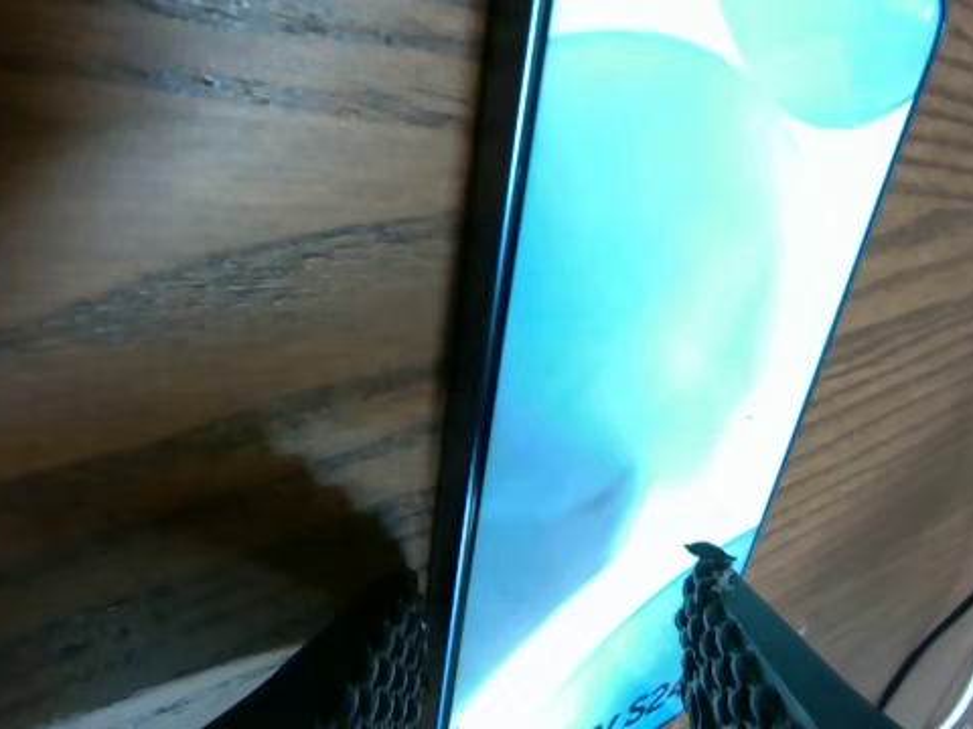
Sighting down the gripper, is the phone at <694, 122> within 30 mm of that line?
A. No B. Yes
=> A. No
How far is the phone at <694, 122> beyond where the jaws currently end, along the gripper axis? No need to be exact.
=> 16 mm
